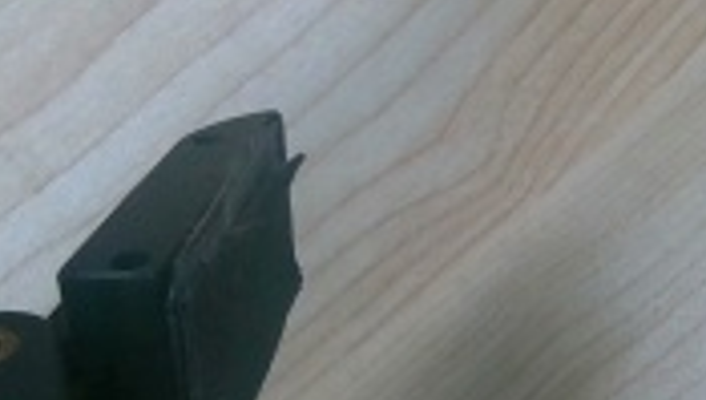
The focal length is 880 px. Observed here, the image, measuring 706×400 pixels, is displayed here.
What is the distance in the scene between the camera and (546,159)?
147 millimetres

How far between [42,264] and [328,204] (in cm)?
4.6

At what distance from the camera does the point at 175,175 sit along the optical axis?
0.095 metres

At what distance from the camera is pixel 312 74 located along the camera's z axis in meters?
0.154

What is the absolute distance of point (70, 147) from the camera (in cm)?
15.4

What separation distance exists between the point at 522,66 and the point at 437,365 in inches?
2.12

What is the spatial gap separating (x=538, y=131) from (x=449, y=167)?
1.7 centimetres

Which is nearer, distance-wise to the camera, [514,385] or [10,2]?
[514,385]

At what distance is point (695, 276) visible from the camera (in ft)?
0.459

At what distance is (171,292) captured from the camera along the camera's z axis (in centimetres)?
7.7

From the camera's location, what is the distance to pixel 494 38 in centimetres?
15.4

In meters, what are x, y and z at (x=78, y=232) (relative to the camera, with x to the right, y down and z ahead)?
(-0.043, 0.005, 0.150)

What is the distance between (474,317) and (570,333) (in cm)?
1.6

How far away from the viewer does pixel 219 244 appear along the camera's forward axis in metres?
0.087

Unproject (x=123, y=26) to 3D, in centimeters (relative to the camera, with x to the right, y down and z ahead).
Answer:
(-3.9, -3.0, 15.9)

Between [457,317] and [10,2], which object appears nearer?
[457,317]

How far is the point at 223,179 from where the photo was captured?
0.093m

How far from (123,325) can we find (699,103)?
11.0cm

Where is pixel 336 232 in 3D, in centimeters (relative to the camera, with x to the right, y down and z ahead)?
(-0.2, 0.5, 14.7)
